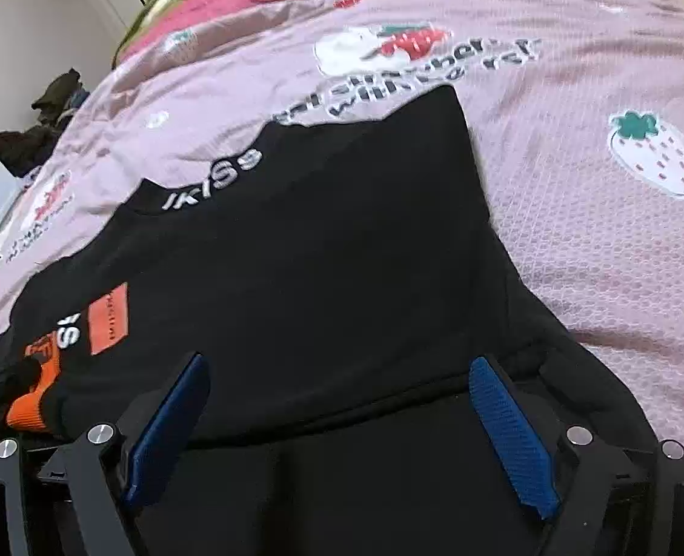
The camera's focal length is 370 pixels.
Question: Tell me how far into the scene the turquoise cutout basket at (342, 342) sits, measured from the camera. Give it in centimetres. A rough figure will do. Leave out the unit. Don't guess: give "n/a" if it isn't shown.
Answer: n/a

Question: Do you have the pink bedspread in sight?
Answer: Yes.

